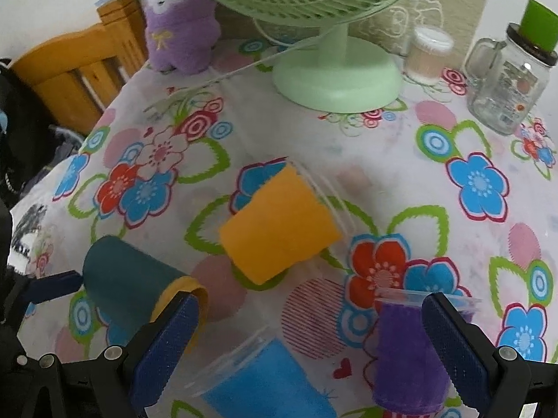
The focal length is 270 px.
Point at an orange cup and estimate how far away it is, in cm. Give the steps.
Location: (281, 233)
Edges: (233, 263), (318, 197)
Apparent span = √((318 − 233)² + (263 − 197)²) = 108 px
Physical span ≈ 7.2 cm
Depth = focal length × physical span ÷ apparent span = 270 × 7.2 ÷ 108 = 18.0 cm
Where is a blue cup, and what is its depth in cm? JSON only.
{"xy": [267, 393], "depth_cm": 12.6}
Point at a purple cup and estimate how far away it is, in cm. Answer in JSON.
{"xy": [404, 353], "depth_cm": 14.0}
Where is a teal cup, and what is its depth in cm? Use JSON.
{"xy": [135, 286], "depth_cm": 15.8}
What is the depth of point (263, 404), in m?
0.123
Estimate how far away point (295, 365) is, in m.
0.151
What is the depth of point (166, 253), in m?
0.227
